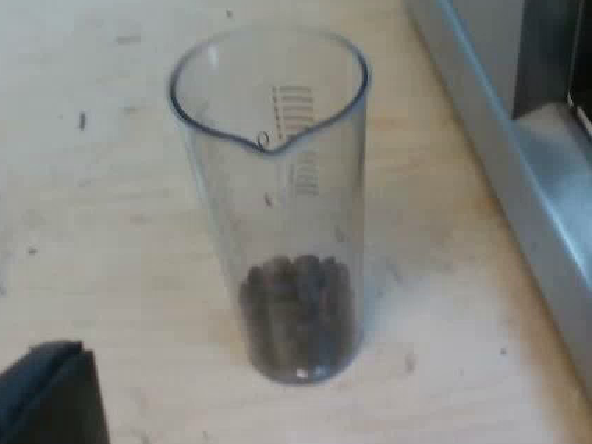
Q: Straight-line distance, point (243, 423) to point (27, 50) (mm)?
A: About 256 millimeters.
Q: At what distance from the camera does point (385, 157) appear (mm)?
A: About 360 millimeters.
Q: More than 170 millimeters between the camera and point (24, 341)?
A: Yes.
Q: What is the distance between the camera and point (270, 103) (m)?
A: About 0.251 meters.
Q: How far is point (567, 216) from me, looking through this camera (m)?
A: About 0.257 meters.
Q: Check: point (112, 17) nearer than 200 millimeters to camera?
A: No.
